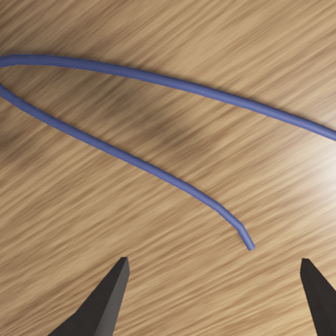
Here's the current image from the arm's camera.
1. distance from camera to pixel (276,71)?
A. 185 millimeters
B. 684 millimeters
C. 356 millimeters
A.
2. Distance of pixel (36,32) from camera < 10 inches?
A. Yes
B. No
A.
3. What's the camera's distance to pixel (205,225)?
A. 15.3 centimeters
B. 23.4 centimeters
B.
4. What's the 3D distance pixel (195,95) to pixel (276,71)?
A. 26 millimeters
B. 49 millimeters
B.
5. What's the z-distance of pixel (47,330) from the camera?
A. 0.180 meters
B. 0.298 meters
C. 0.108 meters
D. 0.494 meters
B.
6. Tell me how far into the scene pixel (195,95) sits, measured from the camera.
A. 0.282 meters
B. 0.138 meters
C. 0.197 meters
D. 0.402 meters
C.
